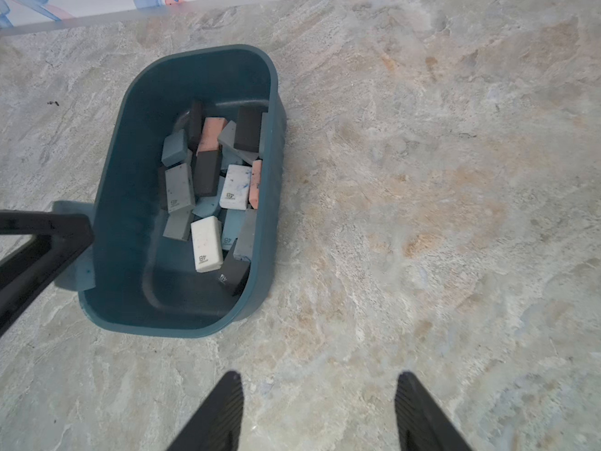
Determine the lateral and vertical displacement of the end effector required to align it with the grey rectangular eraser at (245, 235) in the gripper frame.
left 2.7in; down 1.9in
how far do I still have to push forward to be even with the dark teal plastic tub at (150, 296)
approx. 6.8in
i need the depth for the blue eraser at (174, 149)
approx. 12.7in
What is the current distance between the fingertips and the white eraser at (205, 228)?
approx. 9.0in
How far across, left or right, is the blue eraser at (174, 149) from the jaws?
left 6.1in
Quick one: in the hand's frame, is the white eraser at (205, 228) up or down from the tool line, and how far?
down 2.1in
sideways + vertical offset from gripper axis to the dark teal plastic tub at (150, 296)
left 6.7in; down 4.6in
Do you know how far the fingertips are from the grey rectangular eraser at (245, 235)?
approx. 7.4in
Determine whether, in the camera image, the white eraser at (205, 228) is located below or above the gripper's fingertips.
above
